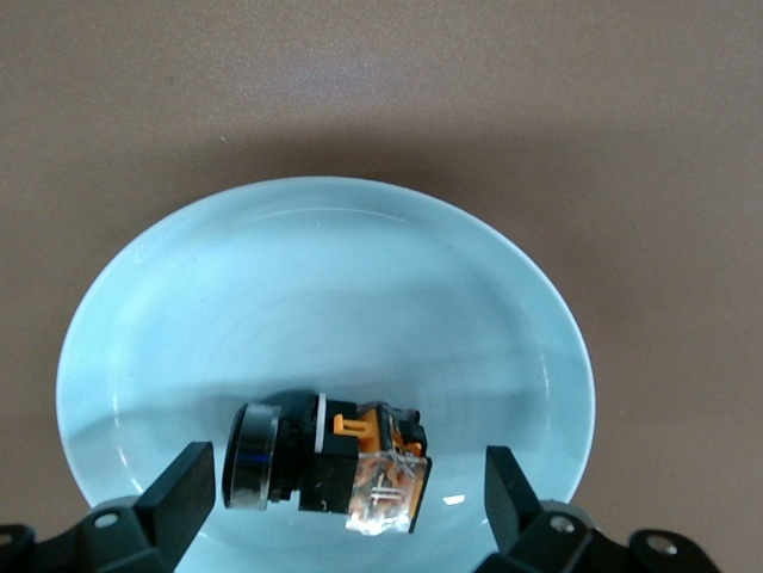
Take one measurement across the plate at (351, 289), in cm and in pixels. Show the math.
Actual span: about 17.5 cm
Edges: (59, 374), (590, 374)
Apparent span = 590 - 59 = 531 px
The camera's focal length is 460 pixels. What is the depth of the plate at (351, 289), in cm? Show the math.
Distance = focal length * actual span / apparent span = 460 * 17.5 / 531 = 15.2 cm
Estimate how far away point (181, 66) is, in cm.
13.6
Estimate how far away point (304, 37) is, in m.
0.134
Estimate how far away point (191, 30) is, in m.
0.132
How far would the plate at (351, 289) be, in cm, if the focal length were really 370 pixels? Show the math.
Distance = focal length * actual span / apparent span = 370 * 17.5 / 531 = 12.2 cm
